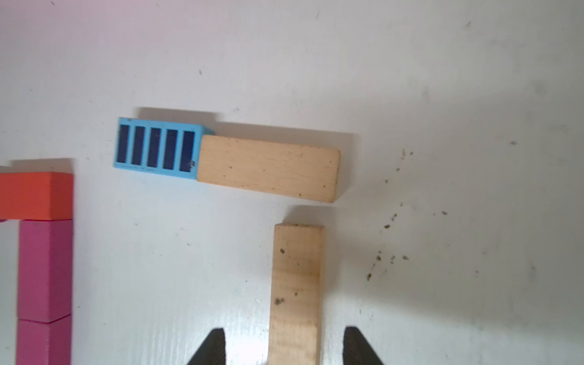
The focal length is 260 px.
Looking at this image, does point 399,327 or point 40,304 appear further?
point 40,304

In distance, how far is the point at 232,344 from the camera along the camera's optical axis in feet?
0.478

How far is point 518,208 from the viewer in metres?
0.129

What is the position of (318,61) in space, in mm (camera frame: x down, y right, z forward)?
(-62, 14, 150)

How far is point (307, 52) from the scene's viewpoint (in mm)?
151

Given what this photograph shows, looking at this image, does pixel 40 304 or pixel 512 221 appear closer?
pixel 512 221

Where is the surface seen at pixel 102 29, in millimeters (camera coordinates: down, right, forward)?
(-96, -128, 176)

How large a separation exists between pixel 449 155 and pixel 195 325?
0.165 m

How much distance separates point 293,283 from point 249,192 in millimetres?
54

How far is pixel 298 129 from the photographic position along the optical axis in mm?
148

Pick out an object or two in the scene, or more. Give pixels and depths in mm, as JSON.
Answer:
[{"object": "table", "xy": [488, 89], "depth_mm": 135}, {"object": "blue-striped block", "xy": [156, 147], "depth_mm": 145}, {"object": "plain wood block", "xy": [296, 292], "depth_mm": 126}]

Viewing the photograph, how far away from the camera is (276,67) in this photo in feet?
0.502

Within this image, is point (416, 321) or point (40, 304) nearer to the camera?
point (416, 321)

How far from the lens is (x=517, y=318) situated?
0.410 ft

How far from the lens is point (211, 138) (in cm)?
14.1

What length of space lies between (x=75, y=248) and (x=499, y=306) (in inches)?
9.83

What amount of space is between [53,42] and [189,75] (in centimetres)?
11.2

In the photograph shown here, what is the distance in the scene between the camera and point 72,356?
163 millimetres
